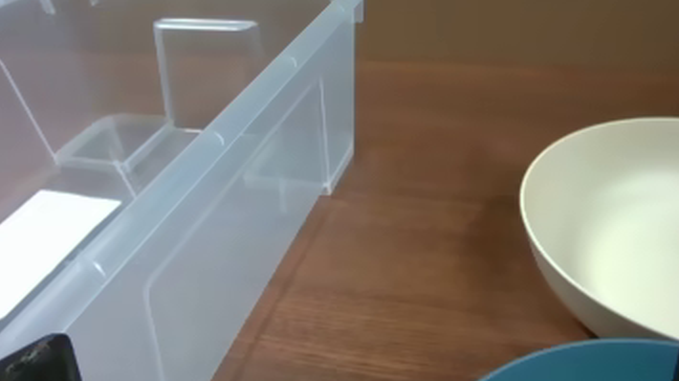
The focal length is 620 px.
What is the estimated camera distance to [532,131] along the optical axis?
492 mm

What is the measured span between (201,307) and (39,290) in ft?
0.47

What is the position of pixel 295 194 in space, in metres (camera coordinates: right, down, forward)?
(-0.027, 0.002, 0.396)

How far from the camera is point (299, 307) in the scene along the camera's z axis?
36.3 centimetres

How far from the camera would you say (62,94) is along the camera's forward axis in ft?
1.70

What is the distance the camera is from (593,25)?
551 mm

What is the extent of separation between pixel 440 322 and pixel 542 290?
63mm

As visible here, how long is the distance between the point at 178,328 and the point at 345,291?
0.11m

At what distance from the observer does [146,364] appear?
26.0cm

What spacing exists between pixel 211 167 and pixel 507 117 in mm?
326

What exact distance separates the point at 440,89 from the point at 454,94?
0.02m

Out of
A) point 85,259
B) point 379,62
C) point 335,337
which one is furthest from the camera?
point 379,62

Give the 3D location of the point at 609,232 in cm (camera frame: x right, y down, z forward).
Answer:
(17.0, 2.6, 37.9)

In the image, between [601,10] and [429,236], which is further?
[601,10]

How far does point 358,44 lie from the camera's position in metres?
0.63

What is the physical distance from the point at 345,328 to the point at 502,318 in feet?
0.28

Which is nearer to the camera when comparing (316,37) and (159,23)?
(316,37)

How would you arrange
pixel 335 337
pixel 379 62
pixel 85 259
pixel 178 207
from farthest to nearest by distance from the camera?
pixel 379 62 → pixel 335 337 → pixel 178 207 → pixel 85 259

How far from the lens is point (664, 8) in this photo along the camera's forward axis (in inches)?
20.58

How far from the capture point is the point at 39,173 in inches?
19.66

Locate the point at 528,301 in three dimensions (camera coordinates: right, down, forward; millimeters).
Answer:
(106, 62, 345)

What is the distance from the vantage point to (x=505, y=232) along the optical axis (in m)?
0.40

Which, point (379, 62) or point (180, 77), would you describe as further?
point (379, 62)
